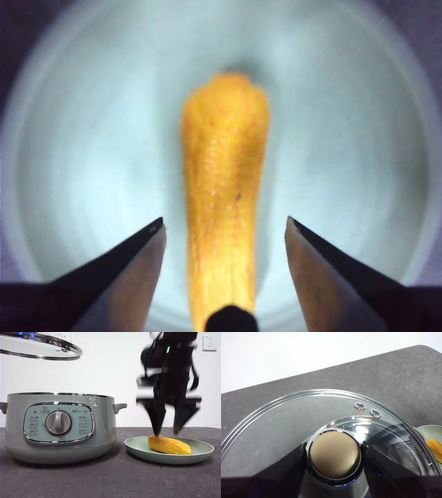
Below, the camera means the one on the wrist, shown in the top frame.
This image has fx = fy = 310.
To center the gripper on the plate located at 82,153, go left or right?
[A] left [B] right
A
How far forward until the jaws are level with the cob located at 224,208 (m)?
0.006 meters
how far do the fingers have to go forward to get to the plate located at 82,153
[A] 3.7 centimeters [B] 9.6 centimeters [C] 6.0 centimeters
A
